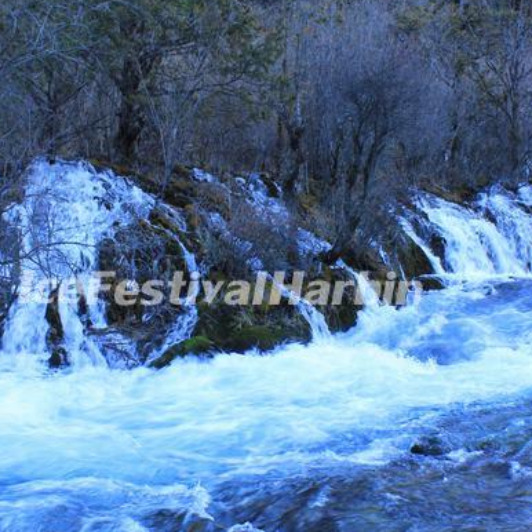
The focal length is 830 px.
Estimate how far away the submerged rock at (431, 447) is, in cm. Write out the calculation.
Opposite edges: (409, 449), (448, 449)
Actual span ≈ 35.3 cm
Span in pixels = 448 - 409 = 39 px
Distance = focal length · actual span / span in pixels = 830 · 35.3 / 39 = 751.3 cm
